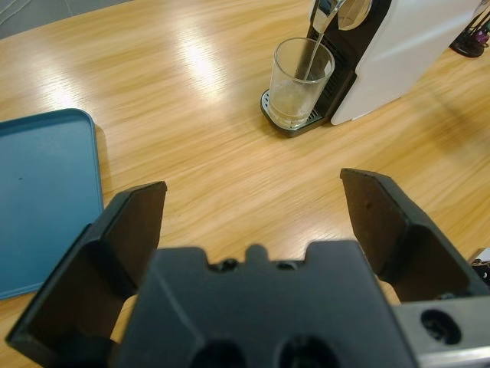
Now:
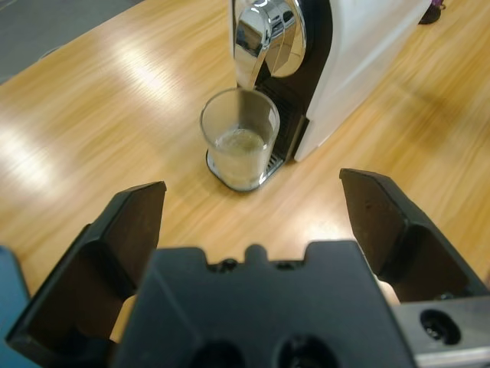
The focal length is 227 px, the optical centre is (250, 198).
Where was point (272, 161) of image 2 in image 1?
[313, 115]
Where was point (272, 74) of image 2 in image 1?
[340, 27]
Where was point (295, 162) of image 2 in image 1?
[330, 124]
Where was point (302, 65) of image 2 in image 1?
[363, 23]
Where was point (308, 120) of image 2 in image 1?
[356, 75]
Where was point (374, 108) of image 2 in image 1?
[406, 106]
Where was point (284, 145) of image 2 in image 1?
[327, 102]
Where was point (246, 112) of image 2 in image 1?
[307, 64]
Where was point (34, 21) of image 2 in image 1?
out of view
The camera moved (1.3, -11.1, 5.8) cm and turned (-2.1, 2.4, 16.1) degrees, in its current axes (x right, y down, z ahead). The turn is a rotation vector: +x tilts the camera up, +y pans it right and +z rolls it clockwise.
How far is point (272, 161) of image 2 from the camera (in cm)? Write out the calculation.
Same point in image 1: (313, 115)
Lens distortion: small
Without the rotation = (313, 115) rotated by (2.1, -2.4, -16.1) degrees = (277, 93)
Parallax in y = 93 - 161 = -68 px
Pixels from centre = 93 - 198 = -105 px
Depth = (focal length * move down - pixels from centre * move ahead) / parallax = (227 * (-11.1) - (-105) * 5.8) / (-68) = (-2519.7 - (-609)) / (-68) = -1910.7 / (-68) = 28.1 cm
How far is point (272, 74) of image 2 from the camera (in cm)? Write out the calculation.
Same point in image 1: (340, 27)
Lens distortion: small
Without the rotation = (340, 27) rotated by (2.1, -2.4, -16.1) degrees = (279, -2)
Parallax in y = -2 - 74 = -76 px
Pixels from centre = -2 - 198 = -200 px
Depth = (focal length * move down - pixels from centre * move ahead) / parallax = (227 * (-11.1) - (-200) * 5.8) / (-76) = (-2519.7 - (-1160)) / (-76) = -1359.7 / (-76) = 17.9 cm
